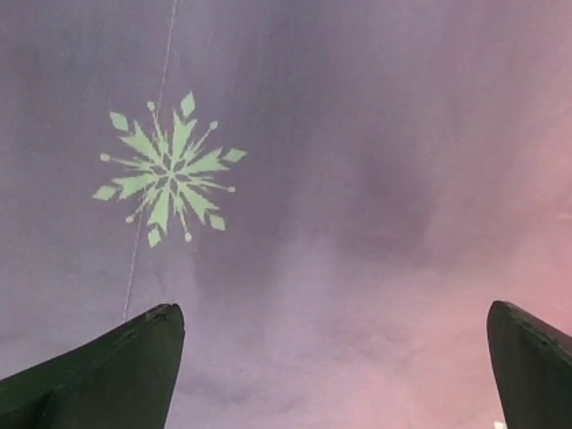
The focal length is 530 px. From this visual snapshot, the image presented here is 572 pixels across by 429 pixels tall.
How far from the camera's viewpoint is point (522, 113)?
6.22 inches

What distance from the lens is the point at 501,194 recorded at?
0.167 m

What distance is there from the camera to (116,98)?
0.147 meters

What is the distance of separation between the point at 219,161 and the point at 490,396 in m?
0.140

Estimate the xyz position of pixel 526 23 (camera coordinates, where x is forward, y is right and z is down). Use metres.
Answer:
(0.148, 0.068, -0.054)

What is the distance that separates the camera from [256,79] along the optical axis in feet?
0.487

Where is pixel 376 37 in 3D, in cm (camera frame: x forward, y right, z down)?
(14.7, 2.5, -4.8)

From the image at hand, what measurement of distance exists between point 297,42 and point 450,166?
5.9 cm

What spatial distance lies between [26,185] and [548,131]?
0.155 metres

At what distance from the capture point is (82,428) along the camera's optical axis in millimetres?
93

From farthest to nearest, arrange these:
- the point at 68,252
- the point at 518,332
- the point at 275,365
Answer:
the point at 275,365
the point at 68,252
the point at 518,332

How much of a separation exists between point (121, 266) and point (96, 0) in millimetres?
74

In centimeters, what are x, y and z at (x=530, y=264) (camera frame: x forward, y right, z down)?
(17.8, 8.5, 1.7)

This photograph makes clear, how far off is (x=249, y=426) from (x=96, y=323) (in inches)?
2.72

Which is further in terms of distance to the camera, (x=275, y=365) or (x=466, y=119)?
(x=275, y=365)

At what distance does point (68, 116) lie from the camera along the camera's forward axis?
0.486 ft

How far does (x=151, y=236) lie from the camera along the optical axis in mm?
163

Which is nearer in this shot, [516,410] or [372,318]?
[516,410]

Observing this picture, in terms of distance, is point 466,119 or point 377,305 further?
point 377,305

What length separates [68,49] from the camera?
14.2 centimetres

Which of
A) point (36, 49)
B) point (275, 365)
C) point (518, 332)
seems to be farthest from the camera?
point (275, 365)

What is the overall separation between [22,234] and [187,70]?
6.8 centimetres

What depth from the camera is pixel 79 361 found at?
10.2 cm
